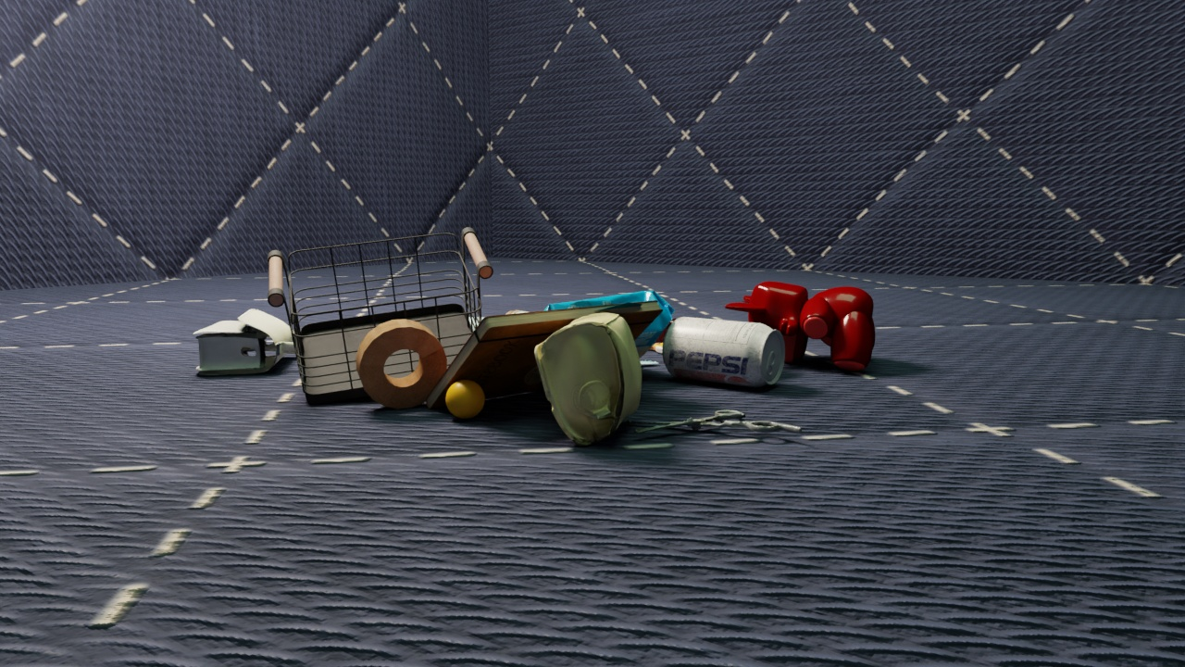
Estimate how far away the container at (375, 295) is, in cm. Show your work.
Edge pixels: (269, 274), (493, 274)
Physical size parallel to the image plane ≈ 26.3 cm
Size in the image = 493 - 269 = 224 px
Focal length ≈ 850 px
Distance from the camera = focal length × physical size / size in the image = 850 × 26.3 / 224 = 99.8 cm
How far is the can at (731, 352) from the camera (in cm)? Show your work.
Edge pixels: (663, 345), (784, 358)
Physical size parallel to the image plane ≈ 15.1 cm
Size in the image = √((784 - 663)² + (358 - 345)²) = 122 px
Distance from the camera = focal length × physical size / size in the image = 850 × 15.1 / 122 = 105.2 cm
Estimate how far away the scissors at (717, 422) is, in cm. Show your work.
Edge pixels: (636, 428), (801, 428)
Physical size parallel to the image plane ≈ 15.9 cm
Size in the image = 801 - 636 = 165 px
Distance from the camera = focal length × physical size / size in the image = 850 × 15.9 / 165 = 81.9 cm
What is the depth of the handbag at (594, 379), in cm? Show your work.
Edge pixels: (572, 320), (611, 435)
Physical size parallel to the image plane ≈ 11.6 cm
Size in the image = √((611 - 572)² + (435 - 320)²) = 121 px
Distance from the camera = focal length × physical size / size in the image = 850 × 11.6 / 121 = 81.5 cm
